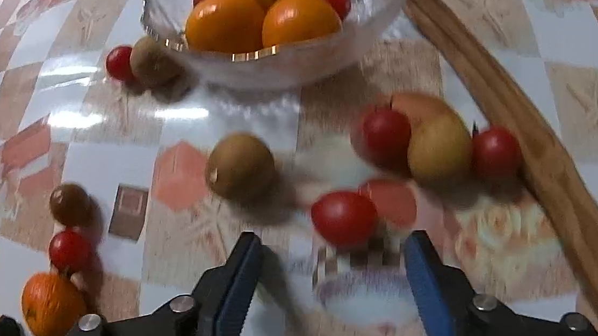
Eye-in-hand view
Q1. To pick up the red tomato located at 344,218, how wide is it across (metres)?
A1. 0.023 metres

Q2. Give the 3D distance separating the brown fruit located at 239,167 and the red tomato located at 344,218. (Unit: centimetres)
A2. 4.0 centimetres

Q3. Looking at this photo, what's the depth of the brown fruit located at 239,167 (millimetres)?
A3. 112 millimetres

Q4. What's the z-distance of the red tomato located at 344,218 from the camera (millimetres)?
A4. 111 millimetres

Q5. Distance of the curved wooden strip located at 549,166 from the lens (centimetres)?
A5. 12.2 centimetres

